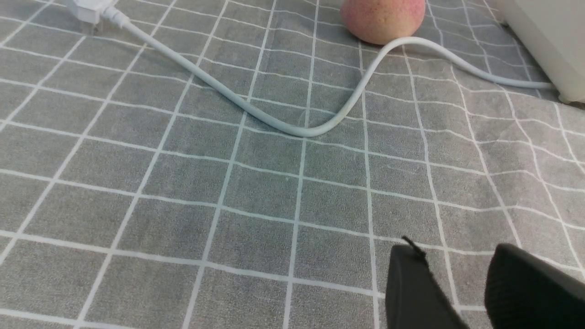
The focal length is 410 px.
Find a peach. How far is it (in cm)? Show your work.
Location: (380, 21)
Edges: (343, 22), (421, 22)
Apparent size = 421 - 343 = 78 px
True size ≈ 7.6 cm
Depth = focal length · true size / apparent size = 410 · 7.6 / 78 = 39.9 cm
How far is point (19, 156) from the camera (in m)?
0.242
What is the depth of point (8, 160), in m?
0.239
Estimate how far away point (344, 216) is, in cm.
26.2
